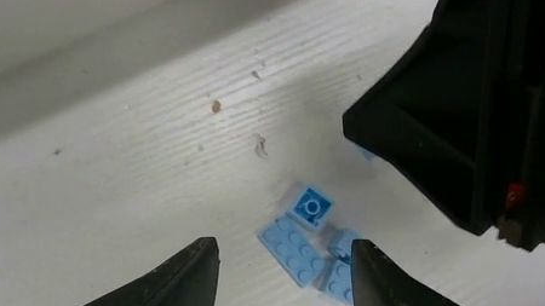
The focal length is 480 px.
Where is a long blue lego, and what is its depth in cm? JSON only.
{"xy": [339, 246], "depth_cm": 20.9}
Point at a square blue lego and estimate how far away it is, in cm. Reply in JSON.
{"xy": [284, 238], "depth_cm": 21.4}
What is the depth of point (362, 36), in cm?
23.8
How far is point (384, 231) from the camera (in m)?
0.227
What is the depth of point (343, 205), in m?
0.224
